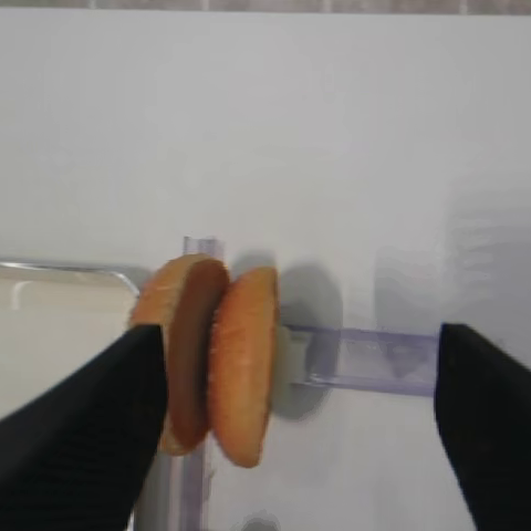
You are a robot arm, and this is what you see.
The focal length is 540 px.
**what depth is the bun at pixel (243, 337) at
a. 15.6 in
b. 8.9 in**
b

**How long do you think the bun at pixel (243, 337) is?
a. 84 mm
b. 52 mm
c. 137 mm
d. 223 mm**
a

